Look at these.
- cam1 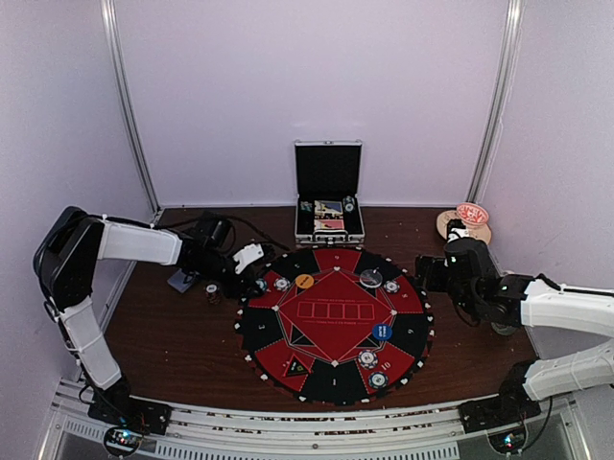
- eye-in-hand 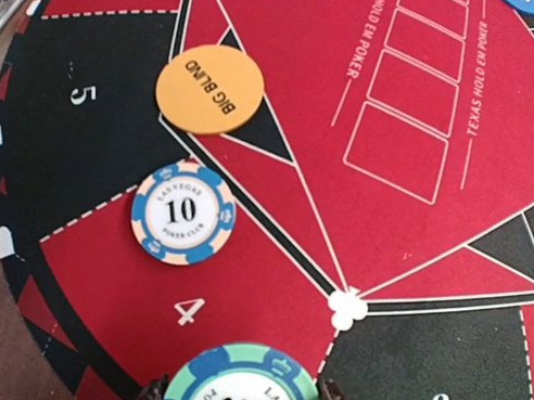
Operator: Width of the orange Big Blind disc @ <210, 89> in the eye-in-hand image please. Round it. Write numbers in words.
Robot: Two inches.
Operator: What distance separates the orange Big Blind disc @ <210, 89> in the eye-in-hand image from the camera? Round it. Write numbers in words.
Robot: Six inches.
